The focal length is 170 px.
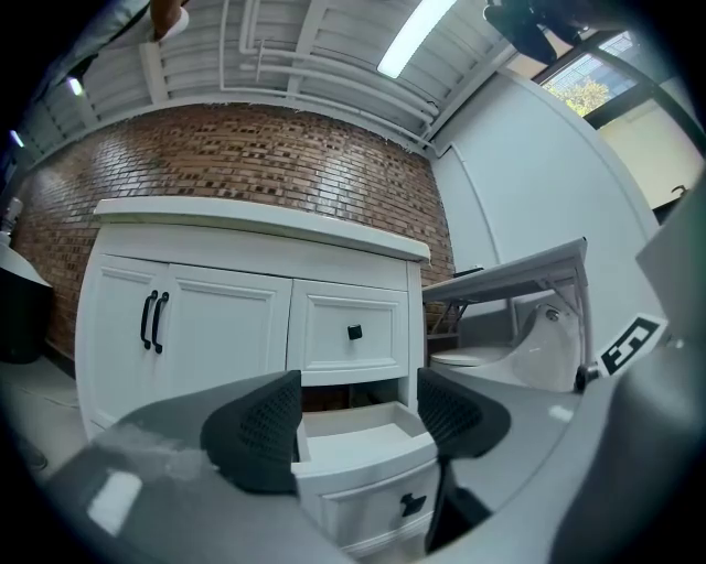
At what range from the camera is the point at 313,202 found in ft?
3.05

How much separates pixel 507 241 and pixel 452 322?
65.3 cm

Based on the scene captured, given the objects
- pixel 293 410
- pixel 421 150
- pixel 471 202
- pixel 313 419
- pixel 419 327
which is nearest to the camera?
pixel 293 410

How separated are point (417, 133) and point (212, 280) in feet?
7.50

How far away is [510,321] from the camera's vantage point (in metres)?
0.74

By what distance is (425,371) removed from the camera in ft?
0.27

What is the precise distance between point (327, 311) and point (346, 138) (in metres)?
1.60

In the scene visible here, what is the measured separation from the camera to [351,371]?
32.9 centimetres

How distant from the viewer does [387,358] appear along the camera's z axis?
37.1cm

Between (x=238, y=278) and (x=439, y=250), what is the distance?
127.4cm

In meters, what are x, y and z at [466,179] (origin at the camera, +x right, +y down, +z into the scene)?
(0.944, -0.908, 1.148)

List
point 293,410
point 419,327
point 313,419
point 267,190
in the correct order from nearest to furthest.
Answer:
point 293,410 → point 313,419 → point 419,327 → point 267,190

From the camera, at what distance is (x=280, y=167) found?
0.91m

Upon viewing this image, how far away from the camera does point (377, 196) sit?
1111 mm

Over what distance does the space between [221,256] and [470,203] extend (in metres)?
1.57

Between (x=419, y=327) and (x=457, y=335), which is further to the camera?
(x=457, y=335)

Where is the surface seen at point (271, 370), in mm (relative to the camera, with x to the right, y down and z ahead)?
(-165, 170, 282)

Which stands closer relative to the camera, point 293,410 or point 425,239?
point 293,410

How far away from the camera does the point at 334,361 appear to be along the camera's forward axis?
0.33m

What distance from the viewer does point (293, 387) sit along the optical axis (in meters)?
0.08

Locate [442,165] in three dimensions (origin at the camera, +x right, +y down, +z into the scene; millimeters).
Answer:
(881, -1211, 1384)

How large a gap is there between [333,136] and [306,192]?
75.7cm

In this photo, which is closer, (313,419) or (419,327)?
(313,419)
